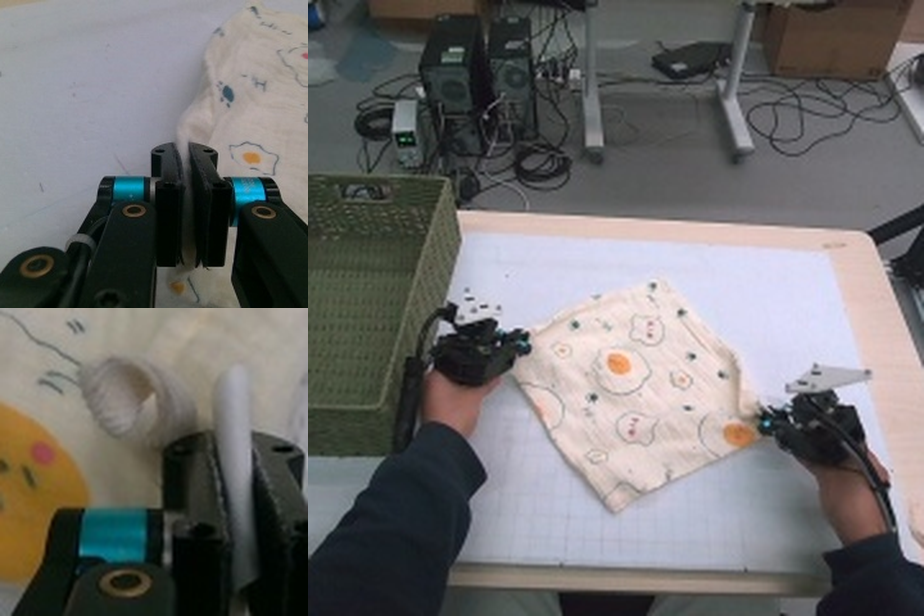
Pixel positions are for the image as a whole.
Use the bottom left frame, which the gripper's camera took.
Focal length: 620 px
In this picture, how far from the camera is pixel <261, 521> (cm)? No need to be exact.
The camera is 9 cm from pixel <261, 521>.
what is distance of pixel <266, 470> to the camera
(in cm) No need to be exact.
It's 9 cm away.
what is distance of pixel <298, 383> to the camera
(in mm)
That's 128 mm.
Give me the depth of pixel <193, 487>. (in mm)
Roughly 90 mm.
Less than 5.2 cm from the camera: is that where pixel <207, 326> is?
no
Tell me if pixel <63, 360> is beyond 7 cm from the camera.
yes
